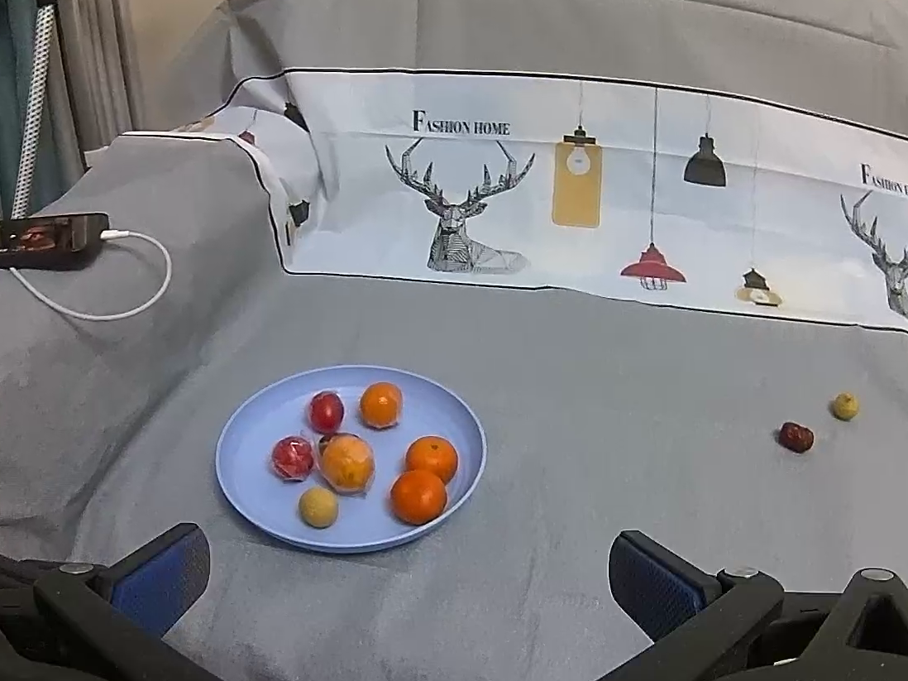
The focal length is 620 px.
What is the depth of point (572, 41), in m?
0.690
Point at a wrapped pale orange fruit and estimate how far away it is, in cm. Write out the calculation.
Position in the image: (346, 463)
Edges: (346, 433), (346, 494)
Size in the image = 494 - 433 = 61 px
True size ~ 4.4 cm
Depth = focal length * true size / size in the image = 620 * 4.4 / 61 = 44.7 cm
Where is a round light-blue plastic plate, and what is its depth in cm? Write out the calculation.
Position in the image: (251, 486)
Edges: (215, 459), (486, 459)
Size in the image = 486 - 215 = 271 px
True size ~ 20.1 cm
Depth = focal length * true size / size in the image = 620 * 20.1 / 271 = 46.0 cm
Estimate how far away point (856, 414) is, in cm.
48.7
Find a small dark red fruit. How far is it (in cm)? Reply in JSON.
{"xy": [797, 437], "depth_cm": 45.7}
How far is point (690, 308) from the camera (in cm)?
66.0
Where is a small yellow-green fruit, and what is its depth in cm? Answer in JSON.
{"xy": [844, 405], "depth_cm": 48.4}
